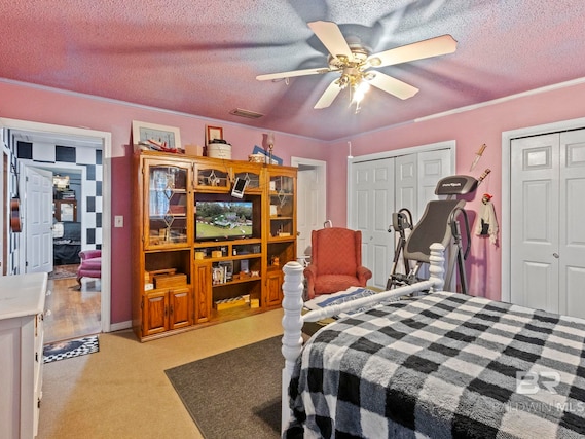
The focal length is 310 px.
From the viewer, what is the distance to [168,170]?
10.5ft

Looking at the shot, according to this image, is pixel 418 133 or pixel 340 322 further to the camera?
pixel 418 133

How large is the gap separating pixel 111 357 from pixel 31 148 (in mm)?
4719

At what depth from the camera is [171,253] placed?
351 centimetres

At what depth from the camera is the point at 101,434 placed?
179 cm

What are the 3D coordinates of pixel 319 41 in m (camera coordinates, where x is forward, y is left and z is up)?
(2.04, -0.17, 1.16)

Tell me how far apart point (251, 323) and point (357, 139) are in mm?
2930

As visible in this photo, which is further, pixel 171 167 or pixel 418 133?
pixel 418 133

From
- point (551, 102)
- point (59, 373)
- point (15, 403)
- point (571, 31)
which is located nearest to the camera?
point (15, 403)

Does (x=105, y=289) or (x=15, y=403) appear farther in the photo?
(x=105, y=289)

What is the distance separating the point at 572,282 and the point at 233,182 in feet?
11.1

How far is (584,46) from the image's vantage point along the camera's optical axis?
6.99 feet

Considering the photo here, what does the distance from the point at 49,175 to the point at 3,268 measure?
12.6ft

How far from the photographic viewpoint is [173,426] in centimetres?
186

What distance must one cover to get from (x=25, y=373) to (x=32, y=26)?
196 centimetres

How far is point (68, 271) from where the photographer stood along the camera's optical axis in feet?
20.4

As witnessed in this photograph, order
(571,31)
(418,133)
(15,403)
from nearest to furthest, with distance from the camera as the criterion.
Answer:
(15,403) → (571,31) → (418,133)

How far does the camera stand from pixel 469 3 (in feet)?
5.49

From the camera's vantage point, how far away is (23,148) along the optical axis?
5.33 m

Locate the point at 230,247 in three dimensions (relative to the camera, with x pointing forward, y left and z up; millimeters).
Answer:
(3648, 720, -323)

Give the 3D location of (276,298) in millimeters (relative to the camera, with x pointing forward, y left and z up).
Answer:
(3997, 211, -1008)

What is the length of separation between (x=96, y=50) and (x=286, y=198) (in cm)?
254

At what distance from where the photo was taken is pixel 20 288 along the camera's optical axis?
64.9 inches
